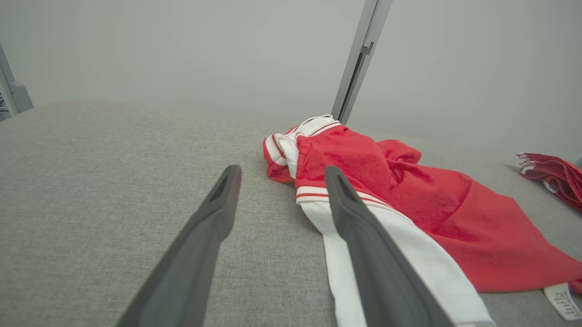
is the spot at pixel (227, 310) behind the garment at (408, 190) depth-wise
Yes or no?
No.

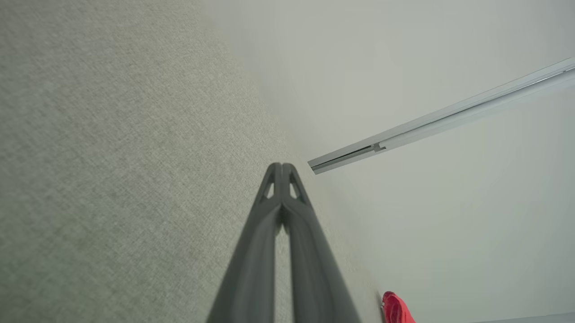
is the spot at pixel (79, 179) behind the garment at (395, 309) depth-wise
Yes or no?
No.

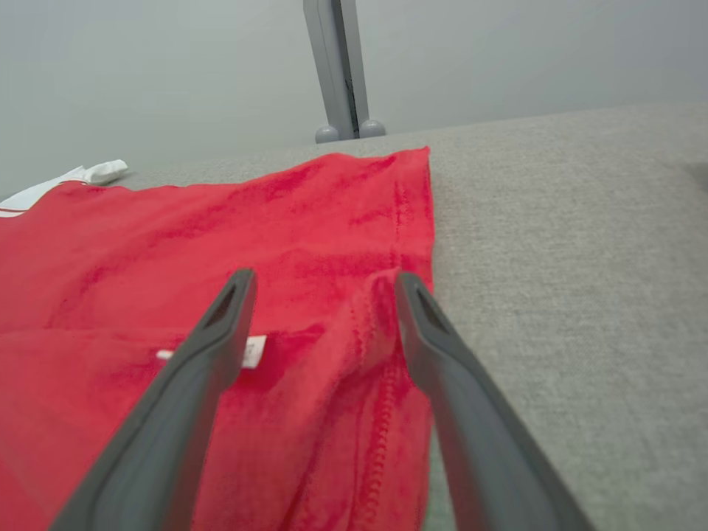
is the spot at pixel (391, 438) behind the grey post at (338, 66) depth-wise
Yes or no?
No.

